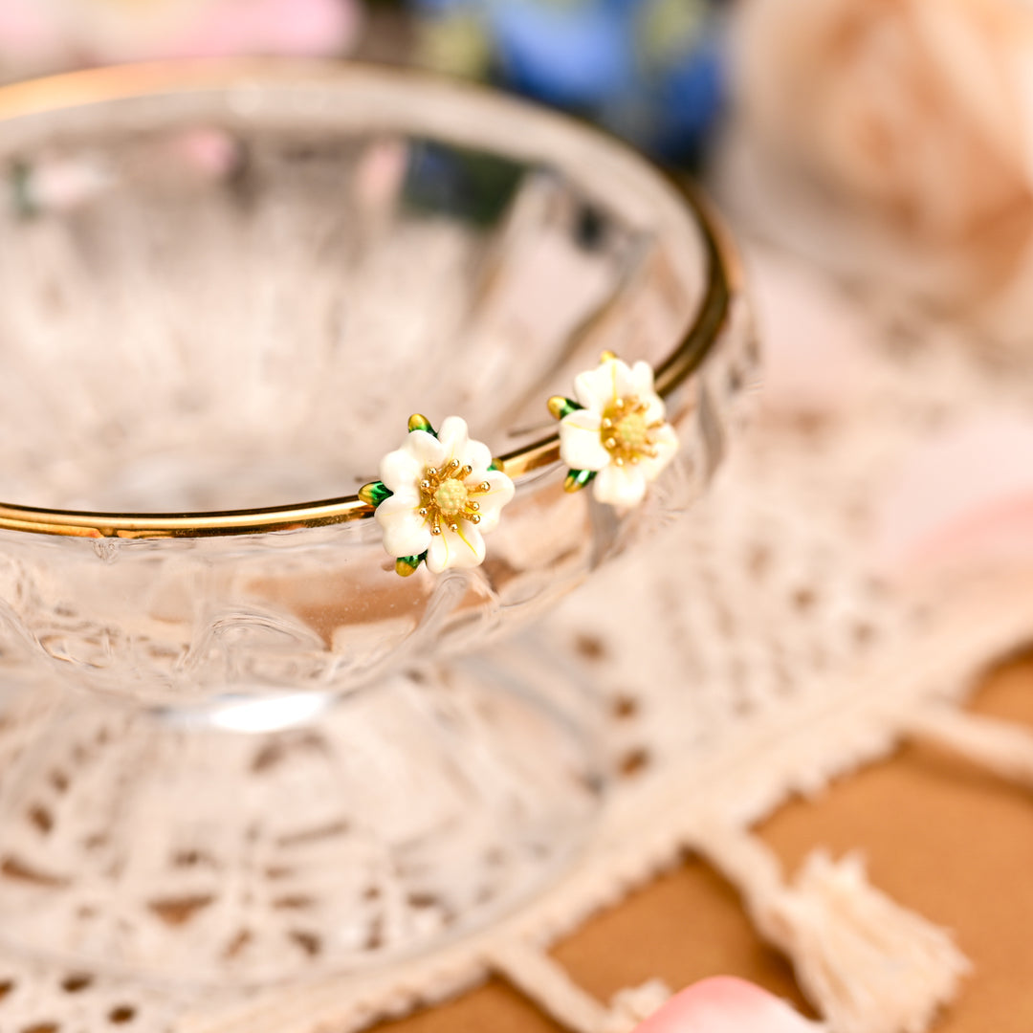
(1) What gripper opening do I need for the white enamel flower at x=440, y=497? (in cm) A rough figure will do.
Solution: 1 cm.
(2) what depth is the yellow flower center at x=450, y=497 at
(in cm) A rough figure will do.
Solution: 14 cm.
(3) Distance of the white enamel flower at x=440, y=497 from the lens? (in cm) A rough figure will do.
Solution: 14 cm.
